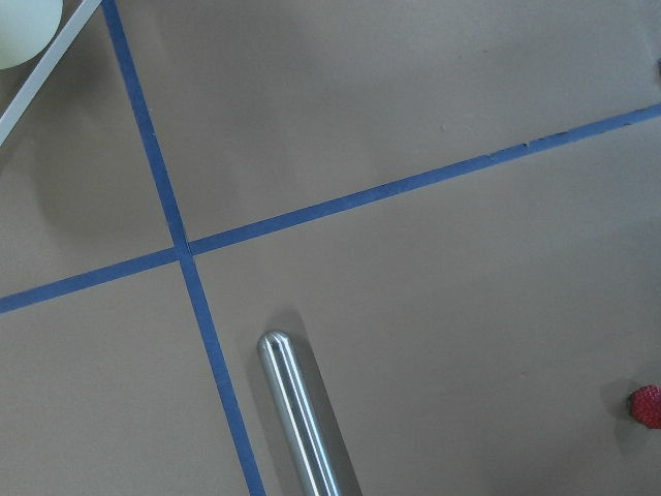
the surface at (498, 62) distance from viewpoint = 369 millimeters
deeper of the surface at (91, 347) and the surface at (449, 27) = The surface at (449, 27)
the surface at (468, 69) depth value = 365 millimeters
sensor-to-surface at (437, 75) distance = 362 millimeters
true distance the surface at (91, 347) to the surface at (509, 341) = 292 millimeters
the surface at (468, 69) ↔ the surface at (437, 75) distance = 25 millimeters
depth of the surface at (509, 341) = 353 millimeters
